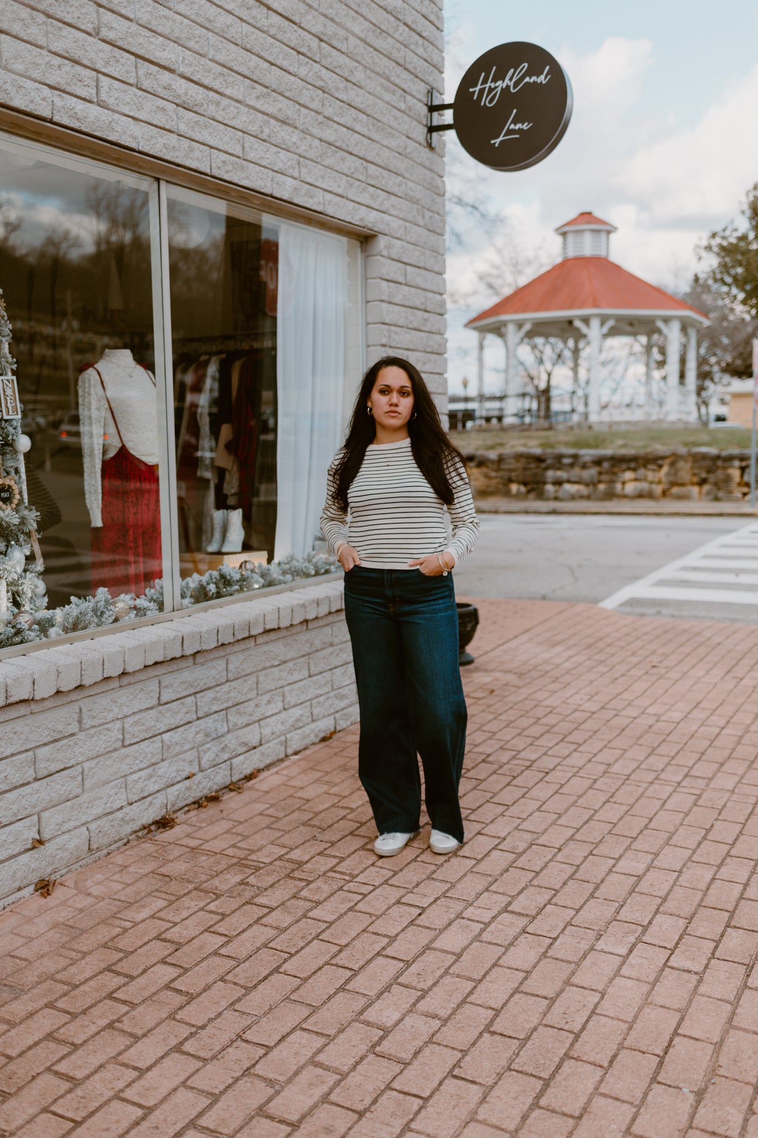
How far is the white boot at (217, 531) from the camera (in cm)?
539.5
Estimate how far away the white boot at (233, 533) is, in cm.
547.3
